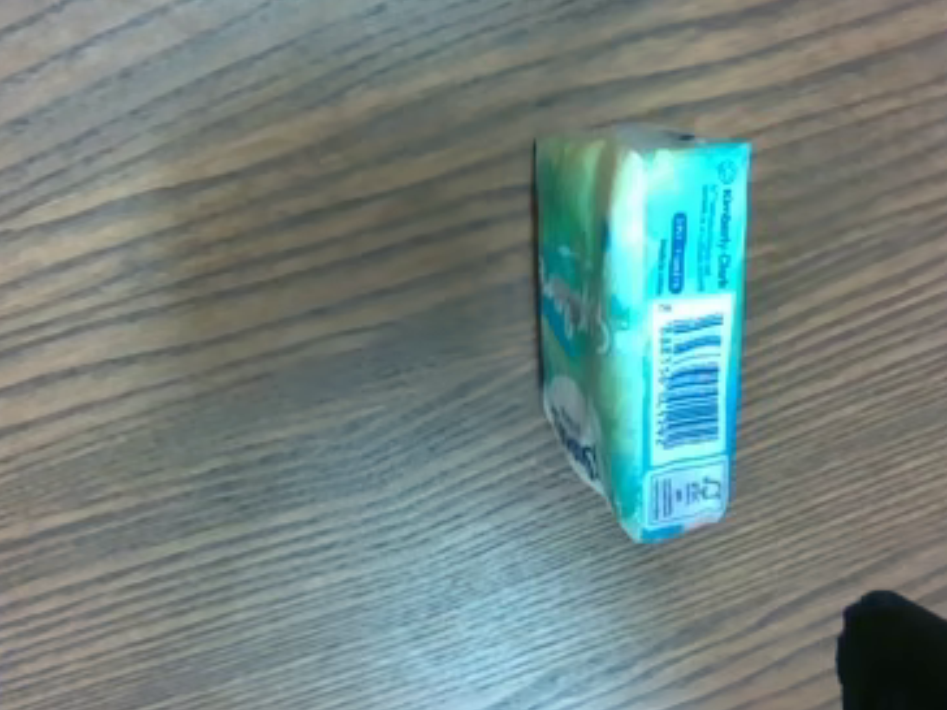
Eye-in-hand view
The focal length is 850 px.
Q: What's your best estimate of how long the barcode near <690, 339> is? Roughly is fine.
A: 30mm.
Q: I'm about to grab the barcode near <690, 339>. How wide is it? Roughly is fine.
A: 13mm.
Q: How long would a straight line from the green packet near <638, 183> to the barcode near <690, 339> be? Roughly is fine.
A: 30mm.
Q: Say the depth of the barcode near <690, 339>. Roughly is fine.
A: 153mm.
